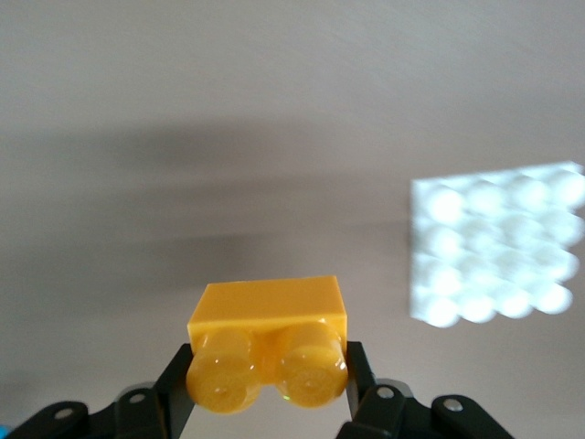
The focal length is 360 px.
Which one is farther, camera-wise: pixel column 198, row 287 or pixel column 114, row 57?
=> Pixel column 198, row 287
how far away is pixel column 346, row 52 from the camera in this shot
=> About 239 millimeters
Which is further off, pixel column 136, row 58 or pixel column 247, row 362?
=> Pixel column 136, row 58
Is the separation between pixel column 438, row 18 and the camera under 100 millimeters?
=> No
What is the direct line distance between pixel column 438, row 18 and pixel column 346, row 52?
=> About 64 millimeters
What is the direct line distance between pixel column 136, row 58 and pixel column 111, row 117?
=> About 45 millimeters
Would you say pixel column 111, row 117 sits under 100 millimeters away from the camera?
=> No
